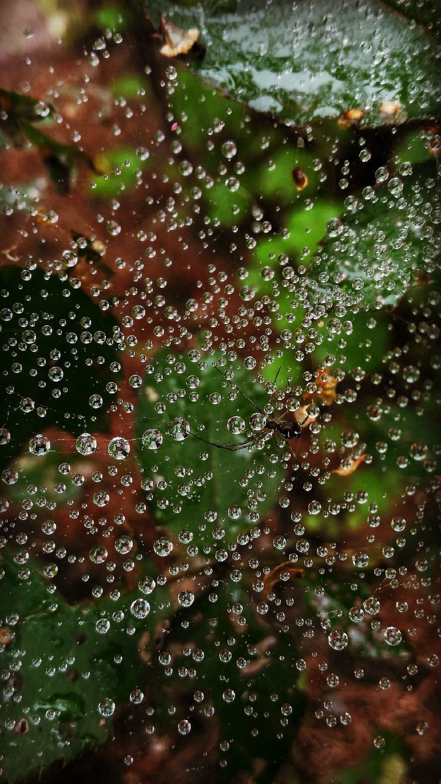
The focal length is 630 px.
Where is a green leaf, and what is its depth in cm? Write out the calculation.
Location: (215, 462)
Edge pixels: (166, 351), (228, 541)
Size in the image = √((228 - 166)² + (541 - 351)²) = 200 px
Real size ≈ 2.5 cm
Depth = focal length × real size / size in the image = 630 × 2.5 / 200 = 7.9 cm
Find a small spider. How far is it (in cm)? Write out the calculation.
Location: (266, 429)
Edge pixels: (192, 433), (301, 428)
Size in the image = √((301 - 192)² + (433 - 428)²) = 109 px
Real size ≈ 1.4 cm
Depth = focal length × real size / size in the image = 630 × 1.4 / 109 = 8.1 cm
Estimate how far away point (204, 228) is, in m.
0.078
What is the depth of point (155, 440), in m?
0.077
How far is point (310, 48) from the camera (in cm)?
7.7
